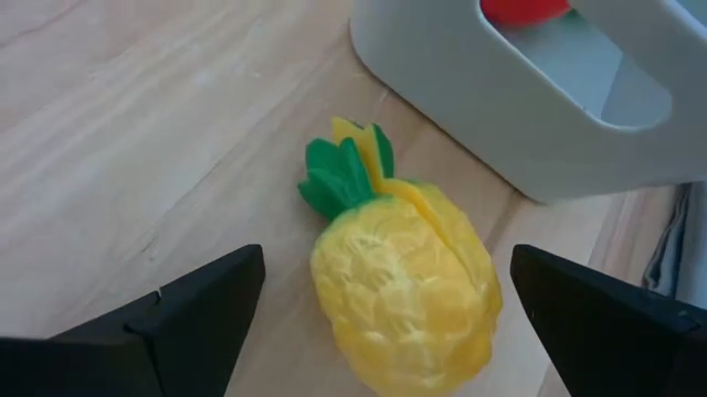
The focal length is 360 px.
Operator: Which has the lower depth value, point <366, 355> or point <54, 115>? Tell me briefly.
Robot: Point <366, 355> is nearer the lens.
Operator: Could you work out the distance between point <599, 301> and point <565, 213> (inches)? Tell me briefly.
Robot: I get 3.8 in.
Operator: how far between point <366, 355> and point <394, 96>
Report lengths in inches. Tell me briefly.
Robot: Looks like 4.0 in.
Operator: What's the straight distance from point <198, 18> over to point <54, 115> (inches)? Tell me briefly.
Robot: About 2.2 in apart.
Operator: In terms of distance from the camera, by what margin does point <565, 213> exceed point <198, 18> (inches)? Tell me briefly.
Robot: Roughly 1.2 in.
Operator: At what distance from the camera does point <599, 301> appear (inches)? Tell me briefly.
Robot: Its depth is about 2.9 in.
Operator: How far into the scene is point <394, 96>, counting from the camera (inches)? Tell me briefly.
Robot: I'd estimate 5.7 in.
